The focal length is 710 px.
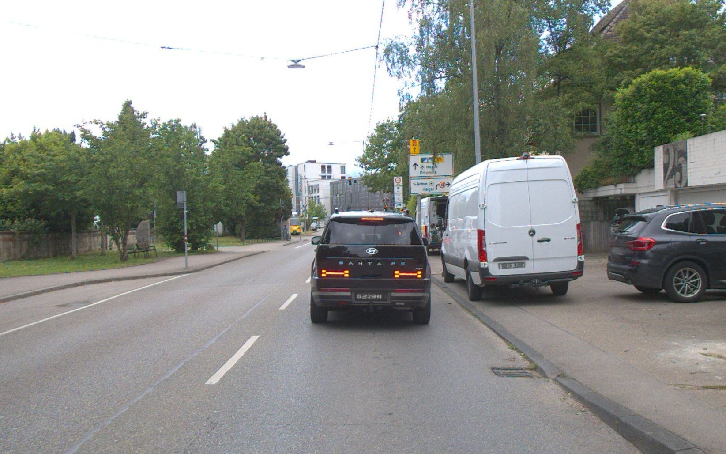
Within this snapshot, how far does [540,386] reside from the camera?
7.08m

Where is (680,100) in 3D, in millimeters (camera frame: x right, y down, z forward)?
(9824, -3748, 21844)

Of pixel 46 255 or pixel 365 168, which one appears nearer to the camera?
pixel 46 255

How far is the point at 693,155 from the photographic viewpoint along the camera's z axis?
1991cm

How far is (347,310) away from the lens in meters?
10.9

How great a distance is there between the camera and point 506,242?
12.9m

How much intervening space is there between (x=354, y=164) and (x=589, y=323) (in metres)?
62.1

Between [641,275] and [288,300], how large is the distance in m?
6.68

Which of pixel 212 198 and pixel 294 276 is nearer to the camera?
pixel 294 276

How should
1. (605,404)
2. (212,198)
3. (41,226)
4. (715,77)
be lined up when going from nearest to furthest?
1. (605,404)
2. (715,77)
3. (41,226)
4. (212,198)

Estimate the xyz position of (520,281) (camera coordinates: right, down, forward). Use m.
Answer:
(2.86, 0.93, 12.83)

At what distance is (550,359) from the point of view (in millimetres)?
8128

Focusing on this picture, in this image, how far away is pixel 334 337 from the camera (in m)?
9.92

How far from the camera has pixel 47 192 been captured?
3317 centimetres

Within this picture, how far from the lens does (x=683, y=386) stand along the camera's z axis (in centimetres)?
650

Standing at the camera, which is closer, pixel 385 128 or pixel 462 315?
pixel 462 315

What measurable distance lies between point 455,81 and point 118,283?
781 inches

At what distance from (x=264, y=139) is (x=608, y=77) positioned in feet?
138

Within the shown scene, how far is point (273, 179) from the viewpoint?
6769 centimetres

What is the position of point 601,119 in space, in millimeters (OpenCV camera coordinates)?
(9930, -4285, 29430)

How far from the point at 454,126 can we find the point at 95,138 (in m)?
15.0

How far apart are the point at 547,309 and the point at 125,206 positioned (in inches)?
913

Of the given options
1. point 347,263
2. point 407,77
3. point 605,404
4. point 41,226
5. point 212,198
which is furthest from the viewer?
point 212,198
